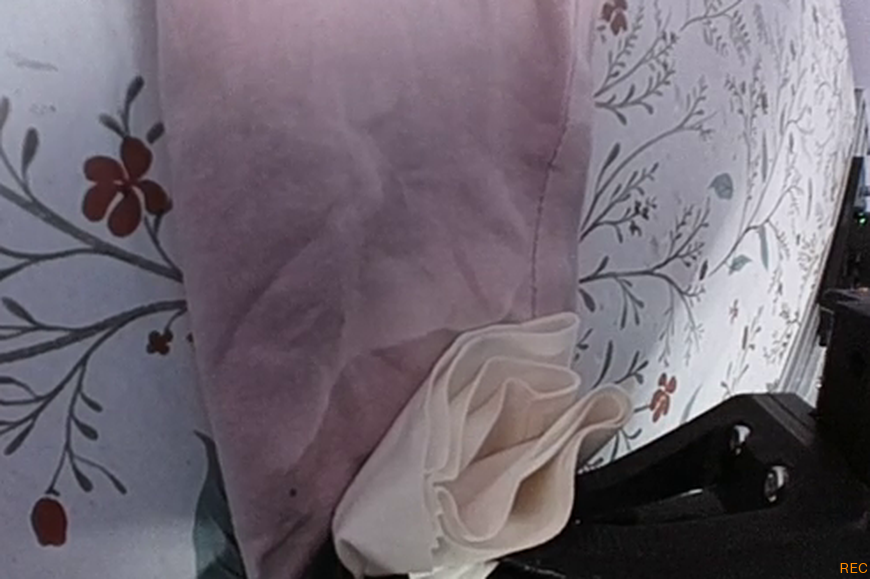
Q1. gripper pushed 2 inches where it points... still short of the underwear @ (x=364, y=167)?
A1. Nope.

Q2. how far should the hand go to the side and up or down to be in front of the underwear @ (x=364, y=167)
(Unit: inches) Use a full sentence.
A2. The sideways and vertical offset from the gripper's axis to the underwear @ (x=364, y=167) is 0.0 inches right and 2.3 inches up.

